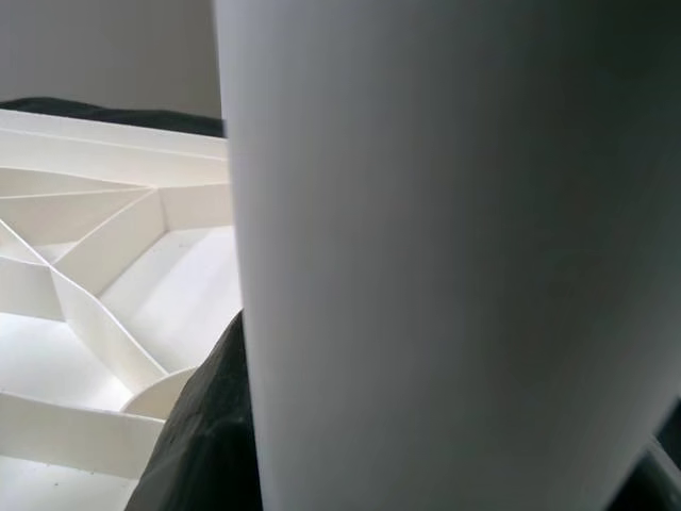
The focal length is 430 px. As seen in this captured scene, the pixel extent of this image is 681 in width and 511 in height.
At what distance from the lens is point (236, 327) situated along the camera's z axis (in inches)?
3.20

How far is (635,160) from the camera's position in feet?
0.161

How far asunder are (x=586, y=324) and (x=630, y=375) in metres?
0.014

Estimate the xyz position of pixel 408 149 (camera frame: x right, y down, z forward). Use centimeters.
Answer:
(0.8, -1.2, 5.0)

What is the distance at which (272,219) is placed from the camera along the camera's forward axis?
0.201ft

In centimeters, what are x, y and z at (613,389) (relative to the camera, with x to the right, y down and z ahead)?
(3.9, 2.0, 6.1)

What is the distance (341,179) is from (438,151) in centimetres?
1.2

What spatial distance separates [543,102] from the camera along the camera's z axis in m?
0.047

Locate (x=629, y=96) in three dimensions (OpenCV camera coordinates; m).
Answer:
(0.032, -0.017, 0.047)

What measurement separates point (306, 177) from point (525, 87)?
27 millimetres

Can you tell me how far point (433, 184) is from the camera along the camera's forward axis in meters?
0.050

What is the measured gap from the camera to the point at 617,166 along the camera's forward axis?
0.049 meters

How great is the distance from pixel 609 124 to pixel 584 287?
2.0 centimetres

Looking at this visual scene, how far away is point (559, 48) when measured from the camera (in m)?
0.046

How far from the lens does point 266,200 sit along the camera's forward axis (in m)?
0.061

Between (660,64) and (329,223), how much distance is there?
4.0cm

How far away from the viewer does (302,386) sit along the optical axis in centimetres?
6.2
